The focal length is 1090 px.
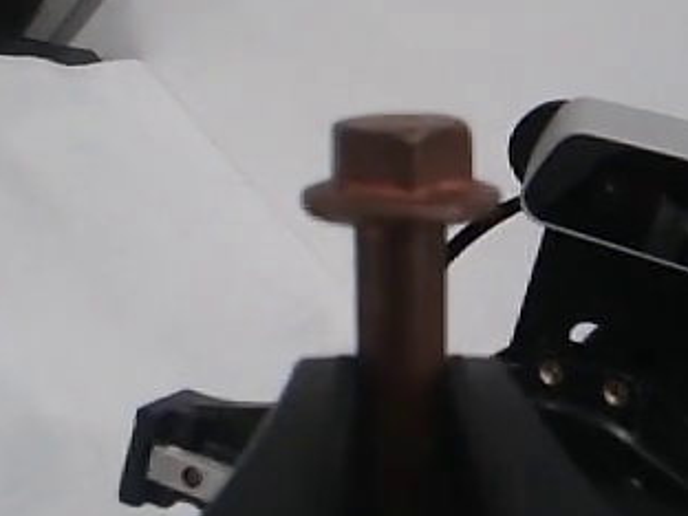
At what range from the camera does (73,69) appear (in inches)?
31.32

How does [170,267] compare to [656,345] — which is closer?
[656,345]

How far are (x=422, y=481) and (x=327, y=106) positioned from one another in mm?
713

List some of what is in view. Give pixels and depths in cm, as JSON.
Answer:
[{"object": "bolt", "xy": [393, 239], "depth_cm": 10.6}]

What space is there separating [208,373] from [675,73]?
36.1 cm

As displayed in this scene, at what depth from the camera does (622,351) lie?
220 mm

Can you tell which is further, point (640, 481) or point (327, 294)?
point (327, 294)

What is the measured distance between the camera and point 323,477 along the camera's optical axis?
9.2 cm

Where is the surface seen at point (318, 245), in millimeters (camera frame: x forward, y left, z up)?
(838, 19, 9)

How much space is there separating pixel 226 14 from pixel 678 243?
2.232 feet

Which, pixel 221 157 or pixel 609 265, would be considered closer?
pixel 609 265

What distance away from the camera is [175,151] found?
0.81 m

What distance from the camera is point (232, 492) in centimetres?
9.0

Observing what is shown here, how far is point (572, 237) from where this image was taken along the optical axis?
0.696 ft

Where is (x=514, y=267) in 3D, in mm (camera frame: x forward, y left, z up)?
(768, -121, -7)

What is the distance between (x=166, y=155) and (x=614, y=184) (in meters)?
0.63

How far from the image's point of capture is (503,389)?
0.353 ft

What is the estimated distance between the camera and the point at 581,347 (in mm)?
220
